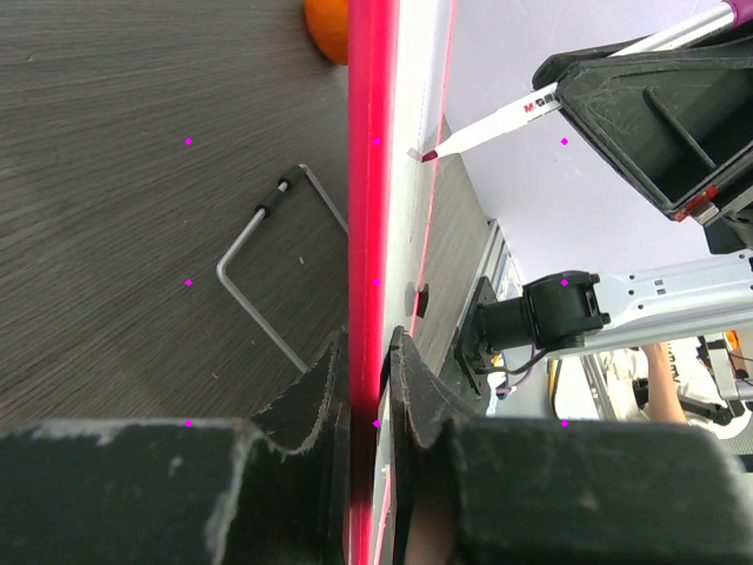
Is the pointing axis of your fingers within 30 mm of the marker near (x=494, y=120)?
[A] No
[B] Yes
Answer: [A]
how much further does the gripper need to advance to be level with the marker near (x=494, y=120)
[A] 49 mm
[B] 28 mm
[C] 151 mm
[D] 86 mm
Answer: [D]
